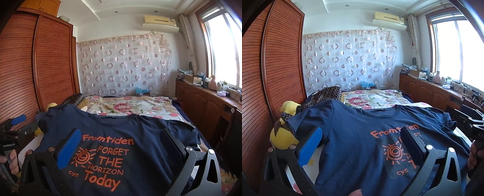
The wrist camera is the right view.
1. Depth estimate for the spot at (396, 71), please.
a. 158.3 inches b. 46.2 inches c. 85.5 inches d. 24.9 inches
c. 85.5 inches
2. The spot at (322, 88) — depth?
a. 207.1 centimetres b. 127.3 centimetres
a. 207.1 centimetres
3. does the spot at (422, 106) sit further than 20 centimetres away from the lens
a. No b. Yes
b. Yes
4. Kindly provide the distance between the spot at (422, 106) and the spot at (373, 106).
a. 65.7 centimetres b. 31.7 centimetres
a. 65.7 centimetres
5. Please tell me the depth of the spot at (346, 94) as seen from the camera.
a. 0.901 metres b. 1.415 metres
b. 1.415 metres
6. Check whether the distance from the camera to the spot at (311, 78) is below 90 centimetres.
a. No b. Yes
a. No
